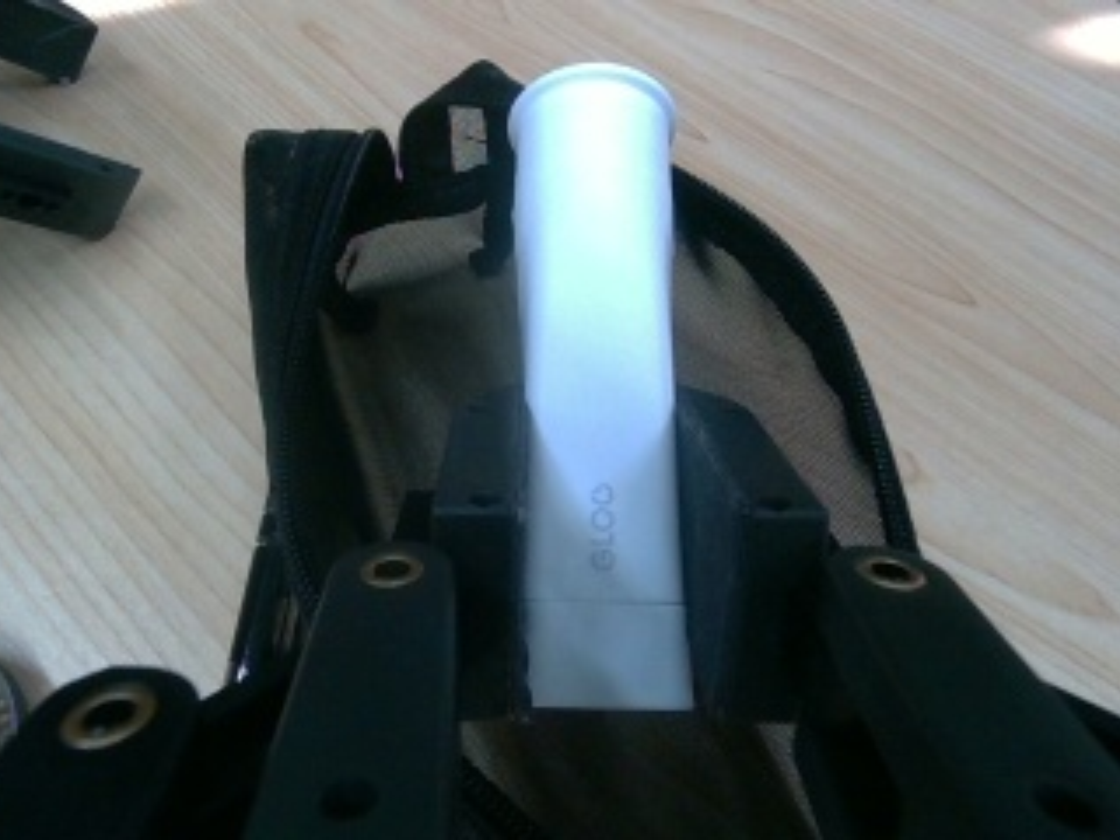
in the frame, does the open pouch sit left or right of the white plastic glue-stick tube?
(A) left
(B) right
(A) left
Is the white plastic glue-stick tube more than 0.9 cm wide from edge to edge?
(A) Yes
(B) No
(A) Yes
